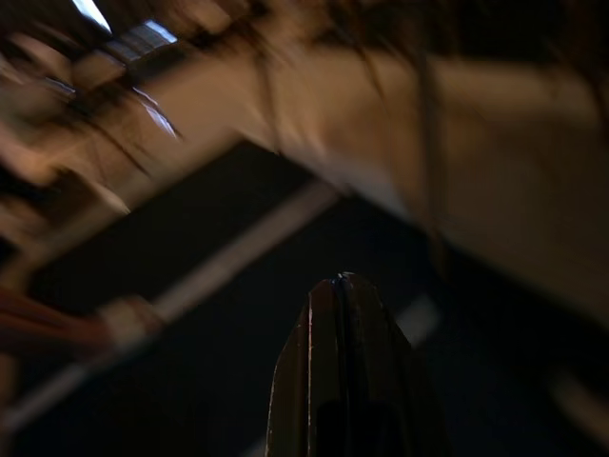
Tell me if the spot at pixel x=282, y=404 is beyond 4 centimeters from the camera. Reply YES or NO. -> YES
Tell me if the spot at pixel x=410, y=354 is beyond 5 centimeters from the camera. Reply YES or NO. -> YES
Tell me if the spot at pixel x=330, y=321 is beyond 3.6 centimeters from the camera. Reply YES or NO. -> YES
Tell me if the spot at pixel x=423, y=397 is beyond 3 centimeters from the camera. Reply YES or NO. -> YES
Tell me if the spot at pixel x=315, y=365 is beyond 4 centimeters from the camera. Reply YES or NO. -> YES
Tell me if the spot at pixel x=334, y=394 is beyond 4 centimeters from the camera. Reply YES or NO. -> YES
